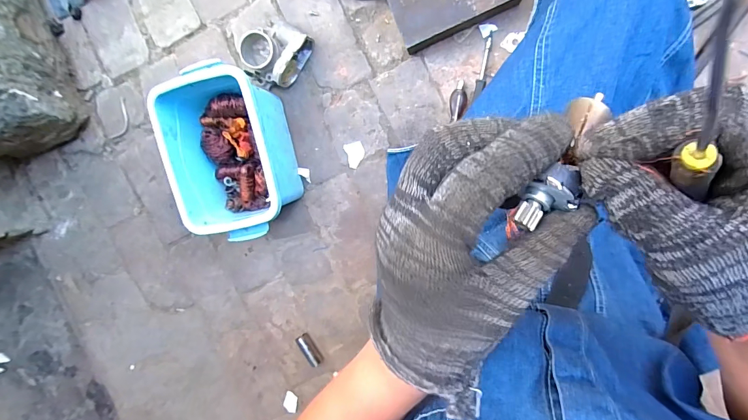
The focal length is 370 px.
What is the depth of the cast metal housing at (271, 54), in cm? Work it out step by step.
Edges: (238, 49), (313, 49)
True size ≈ 14.4 cm
Size in pixels = 313 − 238 = 75 px
Distance = focal length × true size ÷ size in pixels = 370 × 14.4 ÷ 75 = 71.0 cm
